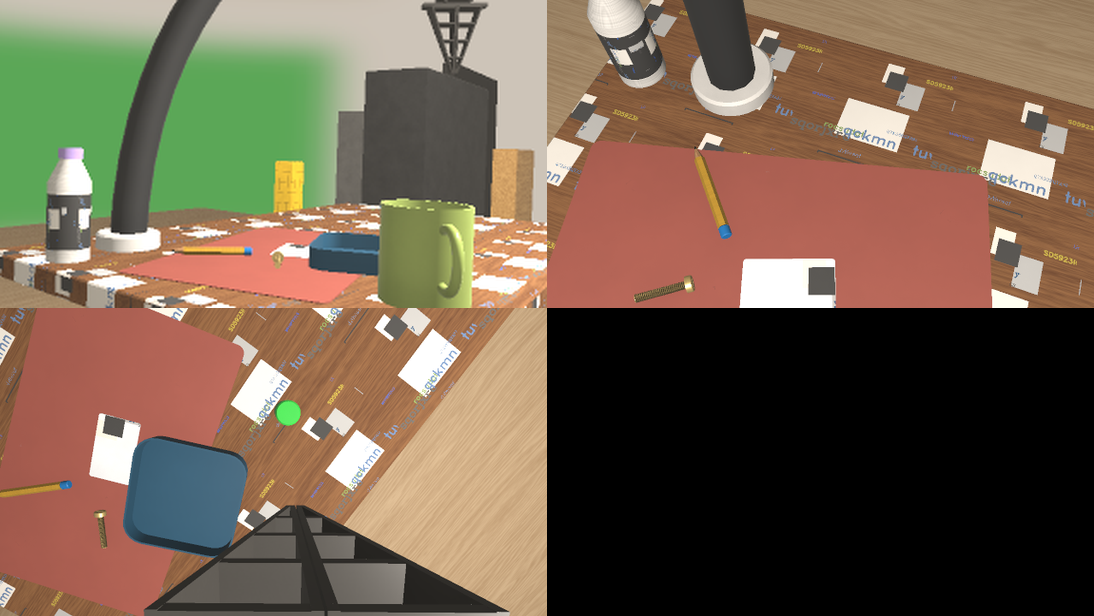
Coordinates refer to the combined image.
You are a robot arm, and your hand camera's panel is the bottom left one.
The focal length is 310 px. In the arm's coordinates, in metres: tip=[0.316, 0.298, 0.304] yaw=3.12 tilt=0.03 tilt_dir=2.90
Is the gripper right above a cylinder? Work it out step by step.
Cylinder: pixel (287, 412)
Spot straight below the gripper: (278, 444)
Error right in the picture ≈ 0.008 m
Error up in the picture ≈ 0.044 m
Picture right, in the arm's axes = (cos(yaw), sin(yaw)) = (cos(3.12), sin(3.12)) = (-1.000, 0.022)
Picture up, in the arm's axes = (-sin(yaw), cos(yaw)) = (-0.022, -1.000)
Move = error right × picture right + error up × picture up = 0.008 × (-1.000, 0.022) + 0.044 × (-0.022, -1.000) = (-0.009, -0.044) m
New position = tip + move = (0.316, 0.298) + (-0.009, -0.044) = (0.307, 0.254) m
Length of the move = √((-0.009)² + (-0.044)²) = 0.045 m
Lined up (within 0.02 m)? 0.045 ≥ 0.02, so no
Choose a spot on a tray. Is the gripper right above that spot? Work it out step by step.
Tray: pixel (184, 496)
Spot straight below the gripper: (278, 444)
Error right in the picture ≈ -0.128 m
Error up in the picture ≈ -0.071 m
Picture right, in the arm's axes = (cos(yaw), sin(yaw)) = (cos(3.12), sin(3.12)) = (-1.000, 0.022)
Picture up, in the arm's axes = (-sin(yaw), cos(yaw)) = (-0.022, -1.000)
Move = error right × picture right + error up × picture up = -0.128 × (-1.000, 0.022) + (-0.071) × (-0.022, -1.000) = (0.130, 0.068) m
New position = tip + move = (0.316, 0.298) + (0.130, 0.068) = (0.446, 0.366) m
Length of the move = √(0.130² + 0.068²) = 0.147 m
Lined up (within 0.02 m)? 0.147 ≥ 0.02, so no
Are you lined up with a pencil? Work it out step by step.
Pencil: pixel (35, 488)
Spot straight below the gripper: (278, 444)
Error right in the picture ≈ -0.320 m
Error up in the picture ≈ -0.057 m
Picture right, in the arm's axes = (cos(yaw), sin(yaw)) = (cos(3.12), sin(3.12)) = (-1.000, 0.022)
Picture up, in the arm's axes = (-sin(yaw), cos(yaw)) = (-0.022, -1.000)
Move = error right × picture right + error up × picture up = -0.320 × (-1.000, 0.022) + (-0.057) × (-0.022, -1.000) = (0.321, 0.050) m
New position = tip + move = (0.316, 0.298) + (0.321, 0.050) = (0.637, 0.348) m
Length of the move = √(0.321² + 0.050²) = 0.325 m
Lined up (within 0.02 m)? 0.325 ≥ 0.02, so no
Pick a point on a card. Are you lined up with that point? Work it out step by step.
Card: pixel (114, 448)
Spot straight below the gripper: (278, 444)
Error right in the picture ≈ -0.216 m
Error up in the picture ≈ -0.005 m
Picture right, in the arm's axes = (cos(yaw), sin(yaw)) = (cos(3.12), sin(3.12)) = (-1.000, 0.022)
Picture up, in the arm's axes = (-sin(yaw), cos(yaw)) = (-0.022, -1.000)
Move = error right × picture right + error up × picture up = -0.216 × (-1.000, 0.022) + (-0.005) × (-0.022, -1.000) = (0.216, 0.000) m
New position = tip + move = (0.316, 0.298) + (0.216, 0.000) = (0.532, 0.298) m
Length of the move = √(0.216² + 0.000²) = 0.216 m
Lined up (within 0.02 m)? 0.216 ≥ 0.02, so no
